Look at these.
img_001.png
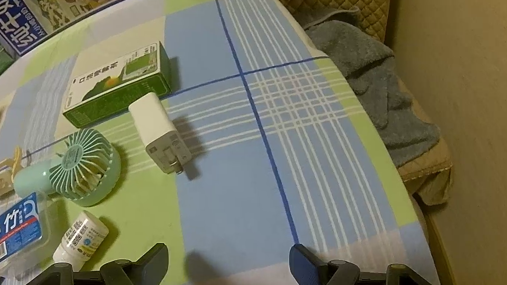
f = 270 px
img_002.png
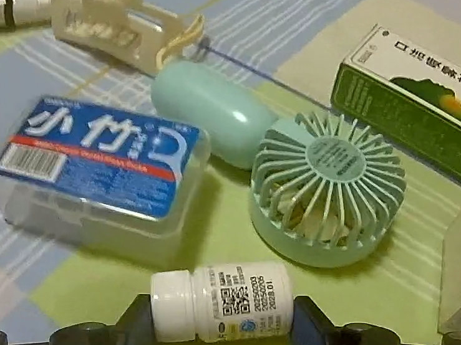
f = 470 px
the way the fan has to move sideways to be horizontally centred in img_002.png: left.
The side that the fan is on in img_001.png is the left.
